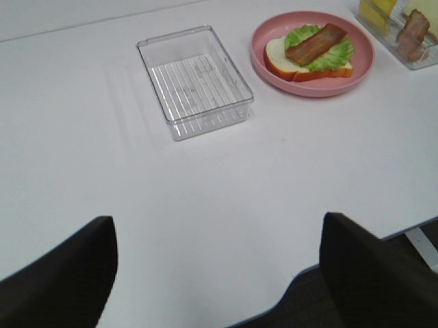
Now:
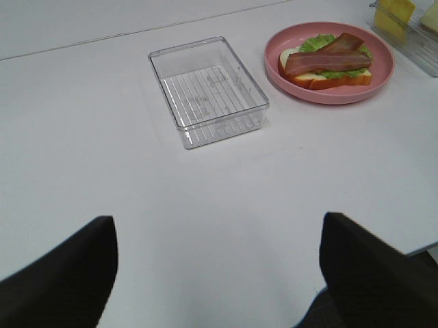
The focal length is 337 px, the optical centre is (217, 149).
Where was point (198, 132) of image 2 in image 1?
[187, 125]
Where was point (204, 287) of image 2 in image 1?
[192, 272]
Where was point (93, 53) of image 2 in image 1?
[79, 39]
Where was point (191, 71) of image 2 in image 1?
[179, 60]
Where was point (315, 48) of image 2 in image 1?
[300, 39]
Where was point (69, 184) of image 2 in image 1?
[62, 175]
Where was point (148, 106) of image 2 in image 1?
[136, 97]
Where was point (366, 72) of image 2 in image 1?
[347, 64]
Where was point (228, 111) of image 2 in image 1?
[215, 103]
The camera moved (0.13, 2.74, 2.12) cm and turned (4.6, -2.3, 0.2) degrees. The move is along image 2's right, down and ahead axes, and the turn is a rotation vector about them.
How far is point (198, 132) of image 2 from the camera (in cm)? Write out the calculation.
In image 1: (187, 125)
Lens distortion: small
Corrected for the turn = (187, 125) rotated by (-4.6, 2.3, -0.2) degrees = (201, 152)
Shift in y = 152 - 132 = 20 px
Pixels from centre = 152 - 149 = 3 px
Depth = (focal length * move down - pixels from centre * move ahead) / shift = (337 * 2.74 - 3 * 2.12) / 20 = (923.38 - 6.36) / 20 = 917.02 / 20 = 45.9 cm
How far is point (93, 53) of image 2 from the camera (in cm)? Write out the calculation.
In image 1: (79, 39)
Lens distortion: small
Corrected for the turn = (79, 39) rotated by (-4.6, 2.3, -0.2) degrees = (97, 70)
Shift in y = 70 - 53 = 17 px
Pixels from centre = 70 - 149 = -79 px
Depth = (focal length * move down - pixels from centre * move ahead) / shift = (337 * 2.74 - (-79) * 2.12) / 17 = (923.38 - (-167.48)) / 17 = 1090.86 / 17 = 64.2 cm
